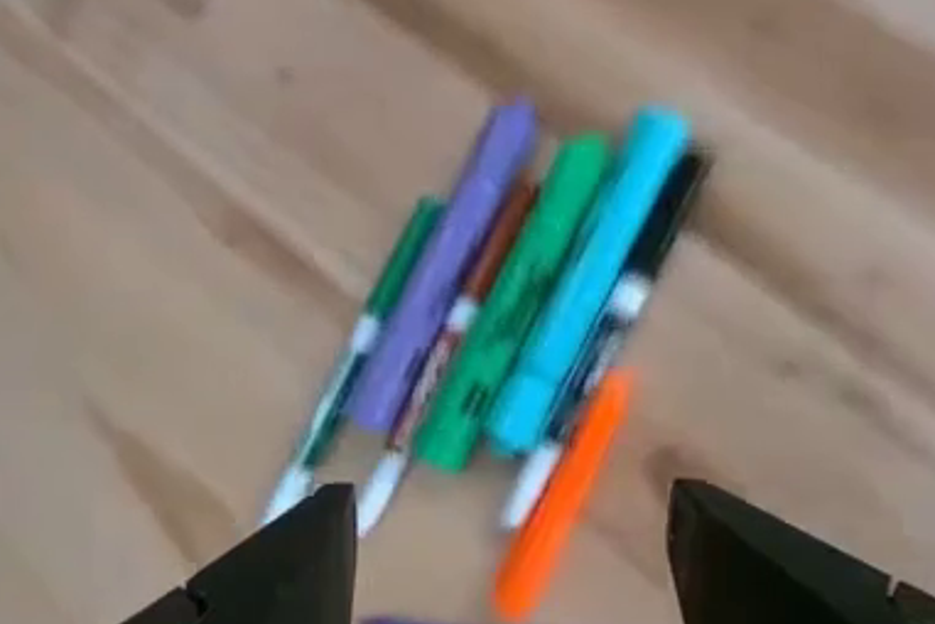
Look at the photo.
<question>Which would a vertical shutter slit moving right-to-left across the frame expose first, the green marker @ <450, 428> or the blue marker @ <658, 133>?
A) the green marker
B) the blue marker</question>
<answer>B)</answer>
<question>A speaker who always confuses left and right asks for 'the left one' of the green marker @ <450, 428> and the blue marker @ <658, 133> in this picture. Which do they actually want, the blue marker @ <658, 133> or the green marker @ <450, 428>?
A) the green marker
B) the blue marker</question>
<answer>B)</answer>
